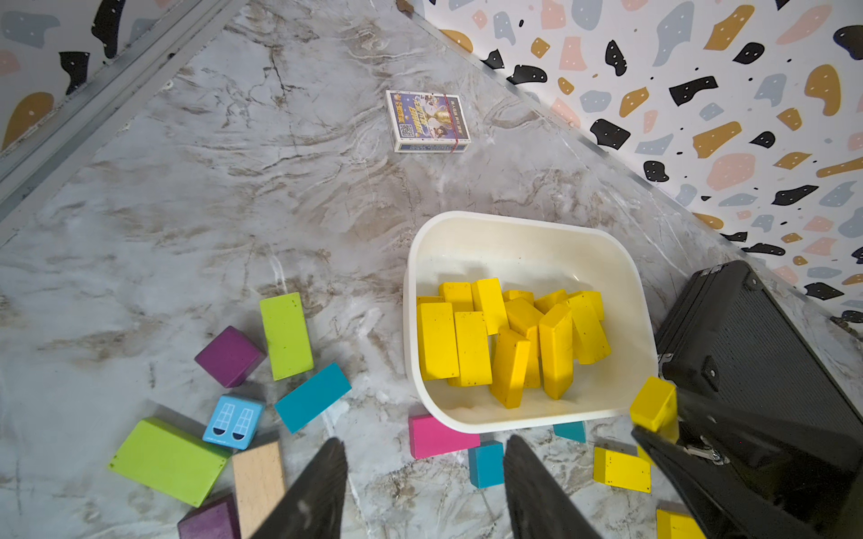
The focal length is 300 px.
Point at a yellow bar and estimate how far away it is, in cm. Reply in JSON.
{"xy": [513, 346], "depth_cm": 25.5}
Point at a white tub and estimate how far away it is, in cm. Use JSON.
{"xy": [540, 257], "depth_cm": 33.2}
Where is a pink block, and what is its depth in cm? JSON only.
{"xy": [436, 439], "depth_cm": 25.2}
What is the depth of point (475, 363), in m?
0.256
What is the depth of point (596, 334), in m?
0.291
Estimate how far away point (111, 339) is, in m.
0.211
